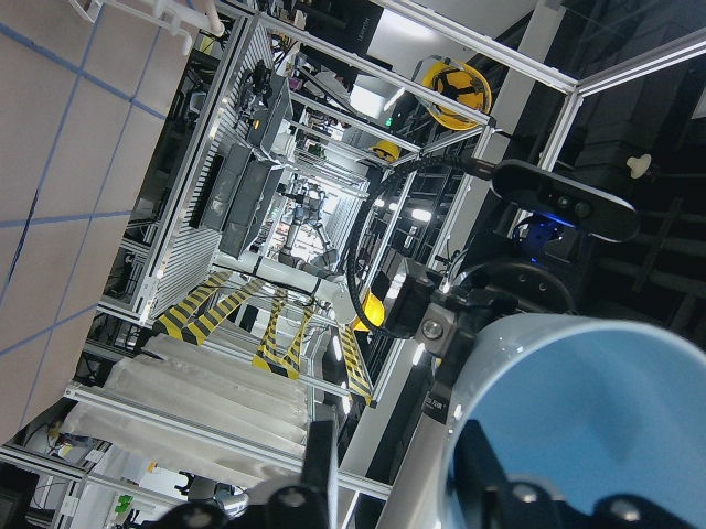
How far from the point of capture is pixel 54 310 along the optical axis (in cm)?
100.3

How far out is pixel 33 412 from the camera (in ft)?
3.613

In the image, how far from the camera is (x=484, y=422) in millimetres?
198

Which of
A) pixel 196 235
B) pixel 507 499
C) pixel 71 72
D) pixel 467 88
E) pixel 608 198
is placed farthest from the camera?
pixel 196 235

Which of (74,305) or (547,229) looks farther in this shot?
(74,305)

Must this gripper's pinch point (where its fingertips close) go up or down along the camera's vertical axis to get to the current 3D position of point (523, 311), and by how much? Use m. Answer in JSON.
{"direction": "up", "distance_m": 0.033}

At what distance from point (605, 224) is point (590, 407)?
15.0 cm

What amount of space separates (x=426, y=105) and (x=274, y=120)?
80.7 cm

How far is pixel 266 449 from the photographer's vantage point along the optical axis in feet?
4.881

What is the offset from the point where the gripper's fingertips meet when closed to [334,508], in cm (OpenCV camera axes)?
(-1.9, 1.2, -1.4)

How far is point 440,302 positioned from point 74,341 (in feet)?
3.899

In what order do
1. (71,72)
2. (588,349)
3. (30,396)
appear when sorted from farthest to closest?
(30,396) > (71,72) > (588,349)

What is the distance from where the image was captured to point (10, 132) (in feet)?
2.124

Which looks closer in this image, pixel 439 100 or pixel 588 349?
pixel 588 349

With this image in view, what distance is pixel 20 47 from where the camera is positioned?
600mm

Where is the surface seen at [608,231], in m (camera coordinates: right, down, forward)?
(0.146, -0.020, 0.296)

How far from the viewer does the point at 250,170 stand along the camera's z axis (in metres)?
2.028

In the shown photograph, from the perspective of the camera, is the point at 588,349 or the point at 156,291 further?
the point at 156,291

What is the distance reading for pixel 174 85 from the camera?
46.81 inches

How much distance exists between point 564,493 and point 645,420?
0.039 meters

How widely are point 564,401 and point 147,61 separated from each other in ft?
3.363

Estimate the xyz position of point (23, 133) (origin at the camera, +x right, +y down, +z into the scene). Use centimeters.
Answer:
(-44.2, -17.7, 67.8)

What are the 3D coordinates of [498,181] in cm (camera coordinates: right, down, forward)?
(8.8, -5.3, 31.6)

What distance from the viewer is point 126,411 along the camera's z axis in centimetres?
131.1

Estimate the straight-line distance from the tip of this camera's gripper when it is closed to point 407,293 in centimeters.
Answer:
9.1

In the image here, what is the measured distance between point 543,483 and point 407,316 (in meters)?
0.124

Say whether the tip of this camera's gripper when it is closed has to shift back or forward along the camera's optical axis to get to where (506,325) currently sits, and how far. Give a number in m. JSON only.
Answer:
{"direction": "forward", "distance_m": 0.031}
